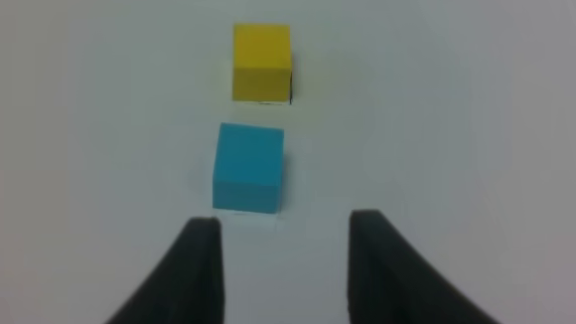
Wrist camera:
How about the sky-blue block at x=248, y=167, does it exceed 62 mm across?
no
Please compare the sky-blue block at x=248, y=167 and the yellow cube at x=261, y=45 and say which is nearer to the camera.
The sky-blue block, it seems.
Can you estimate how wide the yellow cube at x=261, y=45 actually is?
Close to 4.0 cm.
